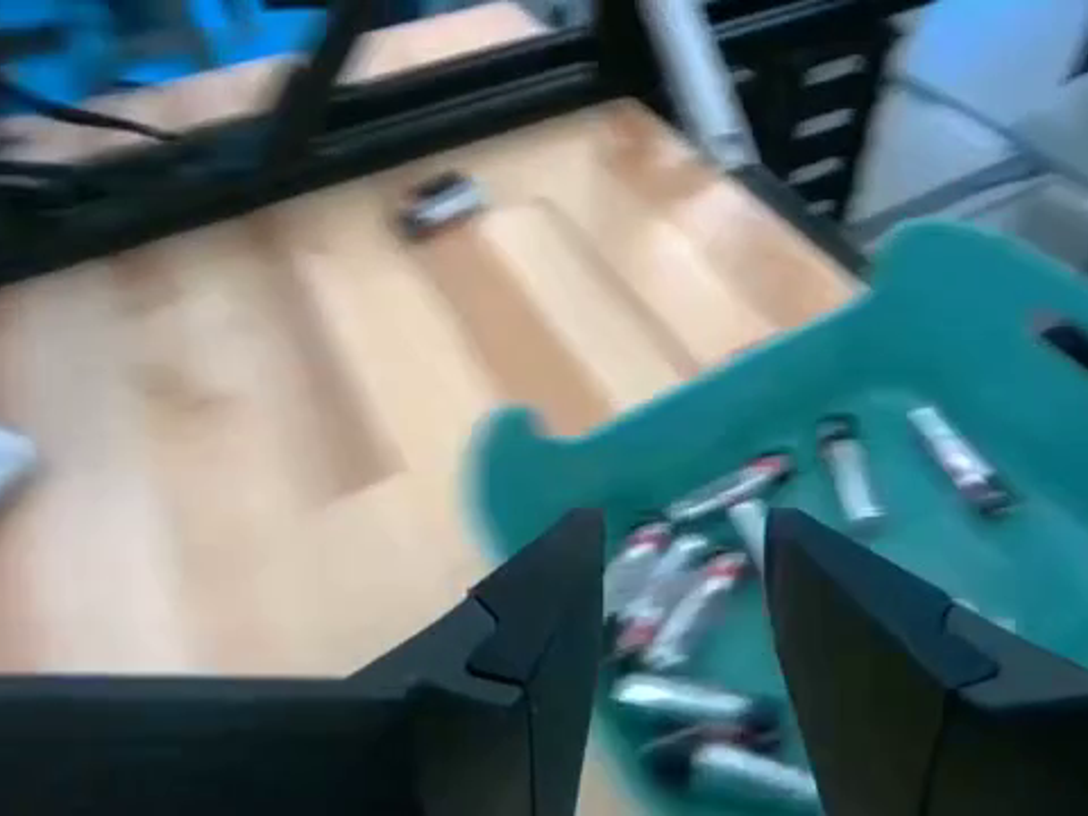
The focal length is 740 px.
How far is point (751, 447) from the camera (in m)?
0.283
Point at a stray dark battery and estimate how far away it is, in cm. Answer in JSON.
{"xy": [447, 200], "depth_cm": 39.3}
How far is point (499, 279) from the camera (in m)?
0.371
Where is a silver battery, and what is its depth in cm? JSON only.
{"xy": [971, 474], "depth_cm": 27.0}
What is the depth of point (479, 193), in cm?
40.0
